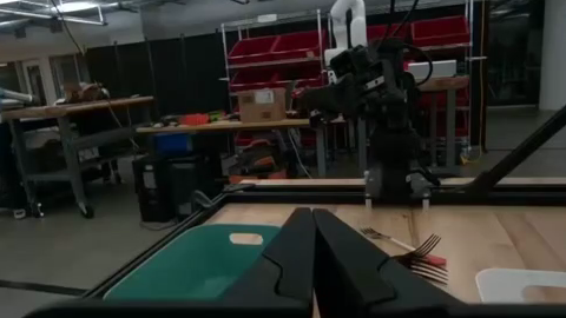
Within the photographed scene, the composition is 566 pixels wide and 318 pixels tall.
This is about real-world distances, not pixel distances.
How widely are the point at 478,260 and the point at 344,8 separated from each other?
2.046 metres

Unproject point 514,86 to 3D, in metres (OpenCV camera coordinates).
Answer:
(3.117, -0.974, 5.107)

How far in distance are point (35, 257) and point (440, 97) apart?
3.301 meters

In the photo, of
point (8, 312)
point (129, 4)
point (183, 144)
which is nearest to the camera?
point (8, 312)

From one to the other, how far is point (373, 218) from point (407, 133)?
0.168m

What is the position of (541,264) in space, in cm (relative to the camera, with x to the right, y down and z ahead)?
(33.8, 13.8, 49.2)

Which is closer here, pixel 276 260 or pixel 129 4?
pixel 276 260

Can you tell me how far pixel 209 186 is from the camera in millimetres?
3176

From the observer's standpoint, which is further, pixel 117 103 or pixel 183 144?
pixel 117 103

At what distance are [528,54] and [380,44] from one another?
546.6 centimetres

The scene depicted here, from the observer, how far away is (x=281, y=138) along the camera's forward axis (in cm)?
313.2

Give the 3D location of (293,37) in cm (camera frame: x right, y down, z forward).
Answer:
(9.9, -120.2, 378.1)

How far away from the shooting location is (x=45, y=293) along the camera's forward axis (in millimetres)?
2238

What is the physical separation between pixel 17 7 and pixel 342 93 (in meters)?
6.388

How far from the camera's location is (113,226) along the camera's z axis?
3.220 metres

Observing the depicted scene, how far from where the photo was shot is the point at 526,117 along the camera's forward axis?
5.205m

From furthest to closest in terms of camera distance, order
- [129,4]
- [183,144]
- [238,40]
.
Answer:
[129,4] > [238,40] > [183,144]

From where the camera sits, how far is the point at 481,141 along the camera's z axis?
4.007 meters

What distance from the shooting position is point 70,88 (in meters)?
3.874

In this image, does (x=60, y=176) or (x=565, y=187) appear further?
(x=60, y=176)

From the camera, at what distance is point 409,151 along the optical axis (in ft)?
2.345

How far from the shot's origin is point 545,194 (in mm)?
690

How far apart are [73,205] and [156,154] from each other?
1.281 metres
